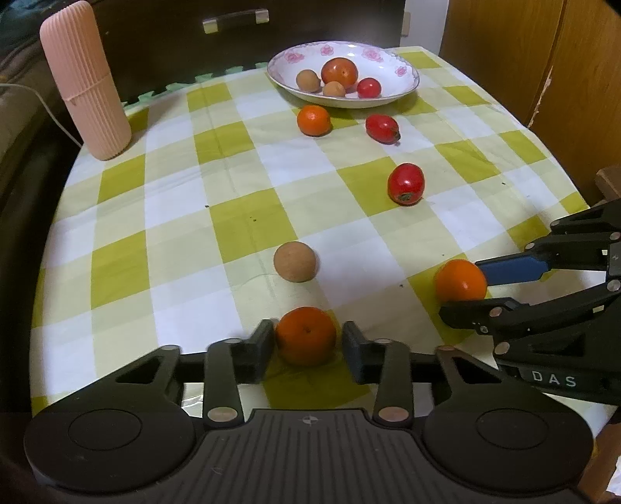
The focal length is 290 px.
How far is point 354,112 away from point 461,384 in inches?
11.82

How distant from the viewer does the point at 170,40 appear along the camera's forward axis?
28.1 centimetres

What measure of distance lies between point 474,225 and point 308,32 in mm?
368

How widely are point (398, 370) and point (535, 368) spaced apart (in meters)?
0.058

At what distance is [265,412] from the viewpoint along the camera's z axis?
0.062m

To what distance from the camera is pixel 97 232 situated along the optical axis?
0.206 meters

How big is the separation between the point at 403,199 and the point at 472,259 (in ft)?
0.234

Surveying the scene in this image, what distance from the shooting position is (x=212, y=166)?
244mm

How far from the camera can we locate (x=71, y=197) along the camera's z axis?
0.229 m

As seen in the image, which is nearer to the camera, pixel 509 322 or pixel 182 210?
pixel 509 322

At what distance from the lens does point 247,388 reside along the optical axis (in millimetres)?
152

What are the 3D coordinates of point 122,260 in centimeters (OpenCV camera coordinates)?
(-14.5, -0.2, 19.2)

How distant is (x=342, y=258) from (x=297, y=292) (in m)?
0.040

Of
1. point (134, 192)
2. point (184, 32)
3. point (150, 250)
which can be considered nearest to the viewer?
point (150, 250)

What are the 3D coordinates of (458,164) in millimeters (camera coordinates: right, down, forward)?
(147, -97, 250)

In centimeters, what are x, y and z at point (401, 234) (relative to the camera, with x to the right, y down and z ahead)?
(6.8, -2.1, 20.9)

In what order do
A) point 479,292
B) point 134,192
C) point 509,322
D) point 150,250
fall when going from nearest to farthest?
point 509,322 < point 479,292 < point 150,250 < point 134,192

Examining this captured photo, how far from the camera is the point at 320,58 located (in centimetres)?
33.6

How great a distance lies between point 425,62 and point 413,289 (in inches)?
15.89

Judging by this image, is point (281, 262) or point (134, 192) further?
point (134, 192)

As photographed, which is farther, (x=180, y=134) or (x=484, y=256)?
(x=180, y=134)

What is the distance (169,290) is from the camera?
0.597 ft

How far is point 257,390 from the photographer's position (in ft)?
0.497
